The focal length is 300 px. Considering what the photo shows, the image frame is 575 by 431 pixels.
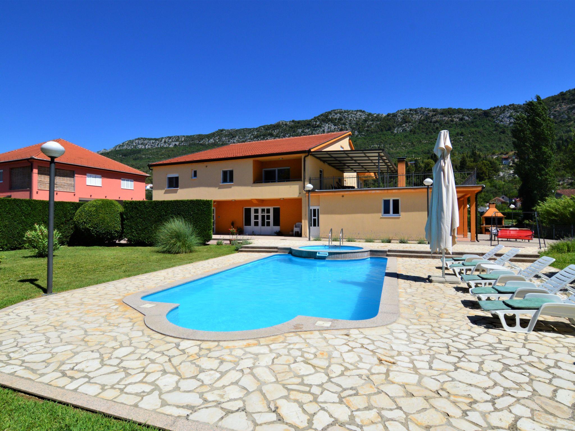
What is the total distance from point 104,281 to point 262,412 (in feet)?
23.7

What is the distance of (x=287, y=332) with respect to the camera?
4.34 metres

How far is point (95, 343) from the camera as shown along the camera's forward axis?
4.00 meters

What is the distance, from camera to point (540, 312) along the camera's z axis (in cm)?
430

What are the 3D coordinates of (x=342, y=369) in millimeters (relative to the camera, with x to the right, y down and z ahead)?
(595, 1668, 3283)

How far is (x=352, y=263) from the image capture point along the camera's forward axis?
41.3ft

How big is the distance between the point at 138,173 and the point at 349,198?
2570cm

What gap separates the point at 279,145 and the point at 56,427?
2419cm

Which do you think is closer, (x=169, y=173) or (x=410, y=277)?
(x=410, y=277)

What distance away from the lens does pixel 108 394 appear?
2.83 metres

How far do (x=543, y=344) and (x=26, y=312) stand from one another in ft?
26.5

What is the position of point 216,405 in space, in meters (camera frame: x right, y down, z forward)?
(-0.62, 1.66, 2.65)

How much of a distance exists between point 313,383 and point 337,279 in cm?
680

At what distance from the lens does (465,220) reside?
68.0 ft

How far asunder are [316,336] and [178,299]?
4176 millimetres

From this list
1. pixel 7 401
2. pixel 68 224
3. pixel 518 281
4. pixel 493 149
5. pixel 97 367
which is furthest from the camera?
pixel 493 149

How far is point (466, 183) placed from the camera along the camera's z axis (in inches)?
768

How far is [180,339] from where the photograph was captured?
416 cm

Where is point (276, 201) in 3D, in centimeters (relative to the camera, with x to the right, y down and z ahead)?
(-94, -115, 2519)

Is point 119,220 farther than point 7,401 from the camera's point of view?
Yes

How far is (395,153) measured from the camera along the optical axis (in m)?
54.7

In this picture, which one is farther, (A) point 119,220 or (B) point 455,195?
(A) point 119,220

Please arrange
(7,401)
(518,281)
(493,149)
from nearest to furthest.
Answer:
(7,401) → (518,281) → (493,149)
